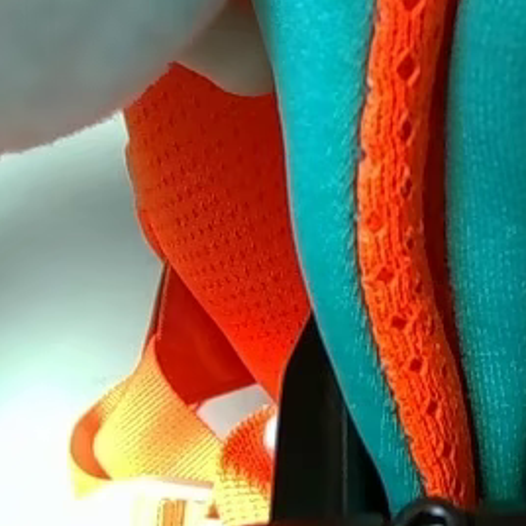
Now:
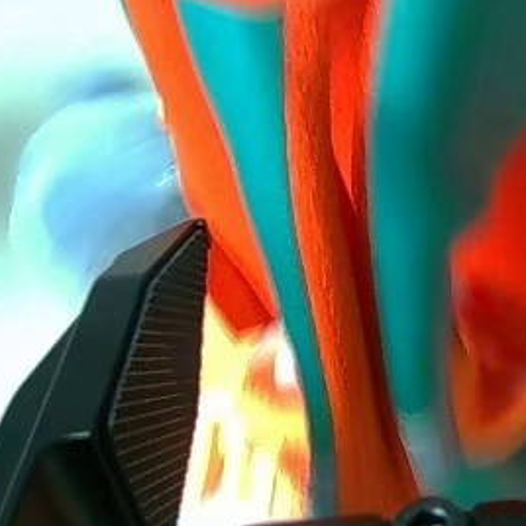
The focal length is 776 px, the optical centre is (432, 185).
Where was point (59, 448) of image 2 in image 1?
on the gripper
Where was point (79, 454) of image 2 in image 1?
on the gripper
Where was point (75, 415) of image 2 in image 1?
on the gripper
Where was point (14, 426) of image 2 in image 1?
on the gripper
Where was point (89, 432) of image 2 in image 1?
on the gripper
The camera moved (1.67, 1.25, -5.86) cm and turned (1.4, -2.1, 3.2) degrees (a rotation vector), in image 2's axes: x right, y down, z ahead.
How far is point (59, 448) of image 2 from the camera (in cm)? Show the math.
In image 1: it moves with the camera, so can't triangulate
Depth by eye ≈ 8.2 cm
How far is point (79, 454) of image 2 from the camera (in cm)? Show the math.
In image 1: it moves with the camera, so can't triangulate
Depth by eye ≈ 8.4 cm
